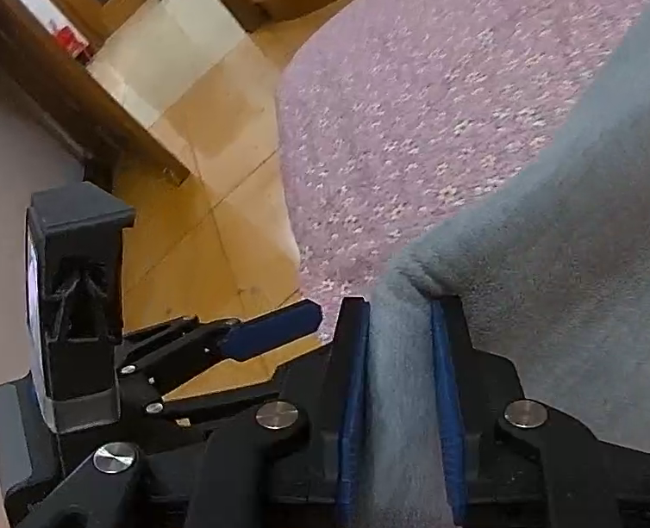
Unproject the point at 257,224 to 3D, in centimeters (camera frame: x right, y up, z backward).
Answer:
(-15.9, 9.0, -124.0)

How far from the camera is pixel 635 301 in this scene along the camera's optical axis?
0.13m

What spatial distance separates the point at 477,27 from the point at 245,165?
1.13 m

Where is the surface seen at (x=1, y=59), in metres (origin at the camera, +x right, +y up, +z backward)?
(-1.179, 0.657, -1.528)

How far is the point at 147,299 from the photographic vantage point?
1.36 metres

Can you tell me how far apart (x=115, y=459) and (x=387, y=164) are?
26.3 centimetres

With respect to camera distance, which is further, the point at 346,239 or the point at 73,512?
the point at 346,239

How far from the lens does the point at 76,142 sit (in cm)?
194.1

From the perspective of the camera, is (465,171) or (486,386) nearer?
(486,386)

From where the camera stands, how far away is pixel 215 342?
0.23 metres

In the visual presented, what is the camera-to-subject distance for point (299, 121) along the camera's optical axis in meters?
0.41

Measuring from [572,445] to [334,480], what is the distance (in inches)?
1.36

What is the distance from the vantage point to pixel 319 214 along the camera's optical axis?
1.102 feet

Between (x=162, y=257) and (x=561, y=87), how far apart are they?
4.319ft

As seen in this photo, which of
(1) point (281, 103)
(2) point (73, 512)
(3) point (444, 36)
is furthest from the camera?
(1) point (281, 103)

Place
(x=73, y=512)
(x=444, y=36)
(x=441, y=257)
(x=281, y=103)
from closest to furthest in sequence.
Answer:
1. (x=73, y=512)
2. (x=441, y=257)
3. (x=444, y=36)
4. (x=281, y=103)

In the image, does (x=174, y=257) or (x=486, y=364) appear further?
(x=174, y=257)

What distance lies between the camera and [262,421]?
81 millimetres

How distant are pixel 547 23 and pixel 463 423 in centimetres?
29.7

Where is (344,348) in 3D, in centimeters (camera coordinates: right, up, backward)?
(0.3, -1.6, -10.2)

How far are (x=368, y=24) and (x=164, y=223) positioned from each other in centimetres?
121.2

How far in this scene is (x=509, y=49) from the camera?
29.6cm

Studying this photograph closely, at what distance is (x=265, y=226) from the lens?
1.22 metres
